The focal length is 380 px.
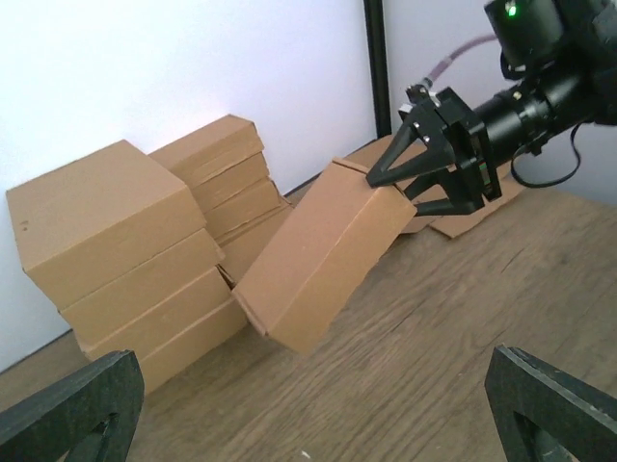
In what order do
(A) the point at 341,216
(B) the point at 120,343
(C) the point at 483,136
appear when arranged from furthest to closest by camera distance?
(B) the point at 120,343
(A) the point at 341,216
(C) the point at 483,136

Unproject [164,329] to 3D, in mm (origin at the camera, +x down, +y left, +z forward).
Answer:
(125, 193, 491)

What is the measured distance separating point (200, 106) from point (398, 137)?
46.7cm

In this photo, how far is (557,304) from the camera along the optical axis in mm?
496

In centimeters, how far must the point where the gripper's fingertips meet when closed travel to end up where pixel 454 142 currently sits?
26.9

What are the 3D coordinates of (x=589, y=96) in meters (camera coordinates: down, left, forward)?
(-0.108, -0.218, 0.294)

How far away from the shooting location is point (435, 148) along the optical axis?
0.995 feet

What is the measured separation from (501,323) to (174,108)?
0.61m

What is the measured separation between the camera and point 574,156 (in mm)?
677

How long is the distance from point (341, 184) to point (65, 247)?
287mm

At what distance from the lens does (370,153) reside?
2.935 feet

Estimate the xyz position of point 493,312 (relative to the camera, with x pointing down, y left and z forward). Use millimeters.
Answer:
(106, -245, 508)

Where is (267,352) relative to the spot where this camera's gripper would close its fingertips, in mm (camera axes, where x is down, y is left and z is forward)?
(133, 64, 437)

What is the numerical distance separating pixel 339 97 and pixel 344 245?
0.63 m

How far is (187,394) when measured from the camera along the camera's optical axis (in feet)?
1.67

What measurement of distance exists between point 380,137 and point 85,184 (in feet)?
2.37

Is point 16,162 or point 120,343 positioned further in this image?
point 16,162

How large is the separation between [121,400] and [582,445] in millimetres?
92

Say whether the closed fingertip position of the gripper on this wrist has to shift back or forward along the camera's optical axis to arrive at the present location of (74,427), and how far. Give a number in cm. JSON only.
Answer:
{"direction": "back", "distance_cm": 2.5}

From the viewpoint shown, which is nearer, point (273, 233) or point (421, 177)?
point (421, 177)

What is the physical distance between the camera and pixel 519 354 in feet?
0.28

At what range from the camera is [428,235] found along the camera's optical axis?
25.62 inches

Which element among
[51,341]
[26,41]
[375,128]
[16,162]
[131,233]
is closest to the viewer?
[131,233]

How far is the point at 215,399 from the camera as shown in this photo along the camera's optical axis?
0.49 metres

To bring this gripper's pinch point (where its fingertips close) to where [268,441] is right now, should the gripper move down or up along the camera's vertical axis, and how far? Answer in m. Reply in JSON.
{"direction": "down", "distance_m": 0.207}

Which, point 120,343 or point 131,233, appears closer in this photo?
point 131,233

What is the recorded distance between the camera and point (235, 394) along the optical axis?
0.49m
